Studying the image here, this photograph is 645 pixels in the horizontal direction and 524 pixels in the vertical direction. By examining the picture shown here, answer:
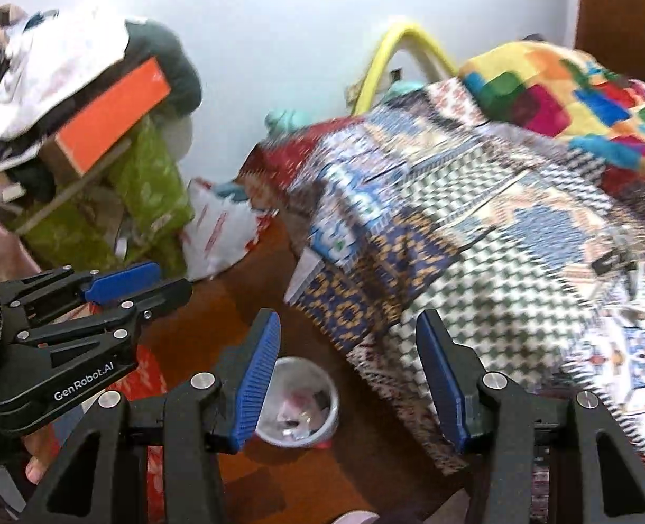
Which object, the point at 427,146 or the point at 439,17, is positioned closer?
the point at 427,146

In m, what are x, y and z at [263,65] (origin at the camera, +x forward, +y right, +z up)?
(1.016, -0.226, 0.706)

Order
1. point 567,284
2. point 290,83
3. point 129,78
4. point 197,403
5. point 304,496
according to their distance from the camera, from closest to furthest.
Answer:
point 197,403
point 567,284
point 129,78
point 304,496
point 290,83

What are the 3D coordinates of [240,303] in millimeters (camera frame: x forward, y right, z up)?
(986, -255, -131)

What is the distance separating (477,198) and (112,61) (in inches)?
29.38

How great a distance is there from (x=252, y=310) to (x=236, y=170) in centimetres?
60.3

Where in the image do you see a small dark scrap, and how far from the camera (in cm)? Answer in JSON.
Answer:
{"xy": [614, 264], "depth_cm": 32.2}

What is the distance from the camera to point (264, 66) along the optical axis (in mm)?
1020

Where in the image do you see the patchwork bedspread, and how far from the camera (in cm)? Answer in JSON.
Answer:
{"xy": [513, 258], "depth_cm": 37.1}

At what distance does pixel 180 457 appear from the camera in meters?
0.057

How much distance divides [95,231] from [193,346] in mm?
453

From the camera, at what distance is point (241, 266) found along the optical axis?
107.7 cm

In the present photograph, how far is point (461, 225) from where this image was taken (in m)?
0.431

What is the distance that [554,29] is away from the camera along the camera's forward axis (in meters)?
1.569

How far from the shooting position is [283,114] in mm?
1009

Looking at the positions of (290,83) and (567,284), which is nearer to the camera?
(567,284)

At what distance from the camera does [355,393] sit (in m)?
0.758

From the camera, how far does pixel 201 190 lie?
37.52 inches

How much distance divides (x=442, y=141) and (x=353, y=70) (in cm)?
87.7
